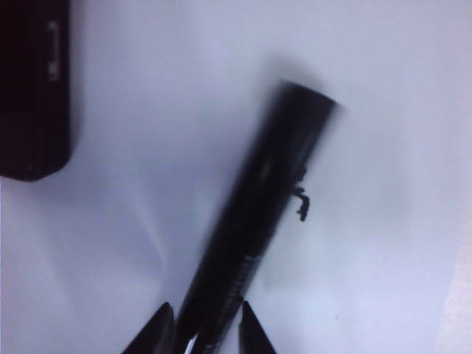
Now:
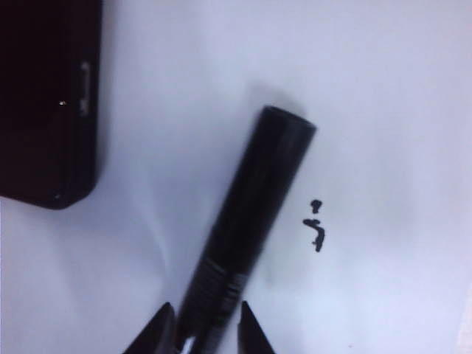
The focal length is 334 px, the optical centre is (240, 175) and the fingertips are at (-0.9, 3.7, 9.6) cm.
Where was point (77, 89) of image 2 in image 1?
[46, 50]
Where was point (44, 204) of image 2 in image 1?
[15, 175]
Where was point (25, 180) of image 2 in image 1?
out of view
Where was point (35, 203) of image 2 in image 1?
[5, 174]
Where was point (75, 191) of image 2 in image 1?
[48, 161]
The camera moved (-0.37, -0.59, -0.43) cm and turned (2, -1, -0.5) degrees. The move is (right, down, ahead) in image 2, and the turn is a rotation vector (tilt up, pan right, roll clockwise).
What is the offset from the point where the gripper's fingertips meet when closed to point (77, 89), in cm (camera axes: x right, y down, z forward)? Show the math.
In image 1: (46, 50)
Lens distortion: small
With the camera's turn undone = (46, 50) rotated by (-2, 1, 0.5) degrees = (57, 63)
Parallax in y = 63 - 89 = -26 px
Pixels from centre = 63 - 175 = -112 px
Depth = (focal length * move down - pixels from centre * move ahead) / parallax = (334 * (-0.59) - (-112) * (-0.43)) / (-26) = (-197.06 - 48.16) / (-26) = -245.22 / (-26) = 9.4 cm
Right of the camera = (x - centre x) * depth / focal length = (77 - 240) * 9.4 / 334 = -4.6 cm
Down from the camera = (y - centre y) * depth / focal length = (89 - 175) * 9.4 / 334 = -2.4 cm
Offset = (right, down, depth) - fingertips = (-4.6, -2.4, 9.4) - (-0.9, 3.7, 9.6) = (-3.7, -6.1, -0.2) cm
Would the fingertips close on that exact spot? no
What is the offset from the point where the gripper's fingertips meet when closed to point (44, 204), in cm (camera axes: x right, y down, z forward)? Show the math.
In image 1: (15, 175)
Lens distortion: small
With the camera's turn undone = (15, 175) rotated by (-2, 1, 0.5) degrees = (23, 185)
Parallax in x = 23 - 44 = -21 px
Pixels from centre = 23 - 240 = -217 px
Depth = (focal length * move right - pixels from centre * move ahead) / parallax = (334 * (-0.37) - (-217) * (-0.43)) / (-21) = (-123.58 - 93.31) / (-21) = -216.89 / (-21) = 10.3 cm
Right of the camera = (x - centre x) * depth / focal length = (44 - 240) * 10.3 / 334 = -6.0 cm
Down from the camera = (y - centre y) * depth / focal length = (204 - 175) * 10.3 / 334 = 0.9 cm
Offset = (right, down, depth) - fingertips = (-6.0, 0.9, 10.3) - (-0.9, 3.7, 9.6) = (-5.1, -2.8, 0.7) cm
Would the fingertips close on that exact spot? no
